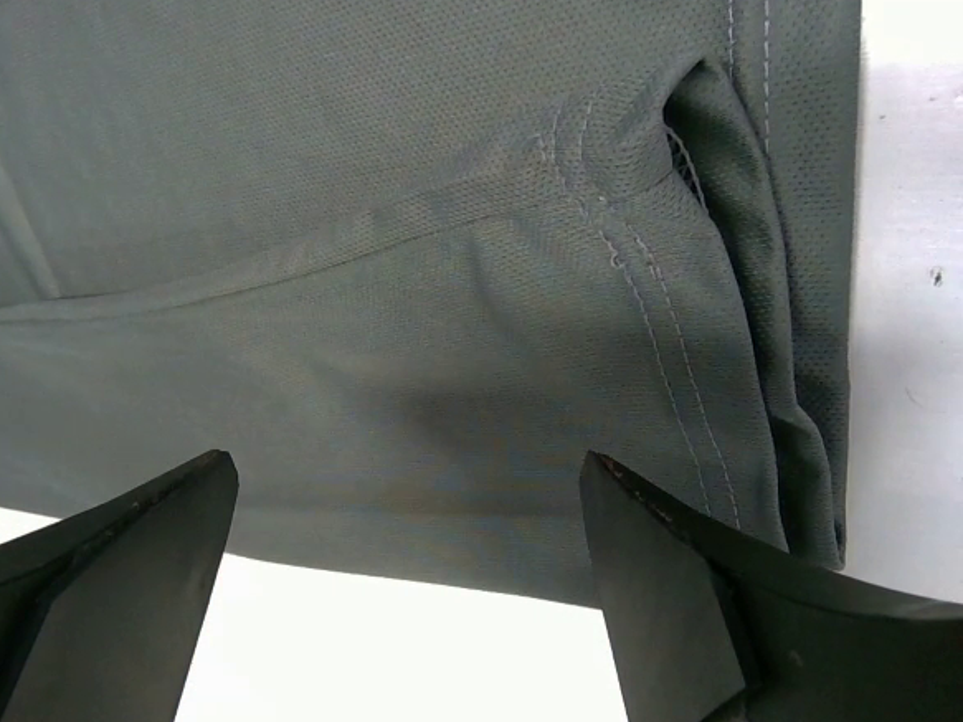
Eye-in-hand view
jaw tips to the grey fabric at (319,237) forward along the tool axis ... 71 mm.
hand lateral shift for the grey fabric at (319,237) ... 27 mm to the left.
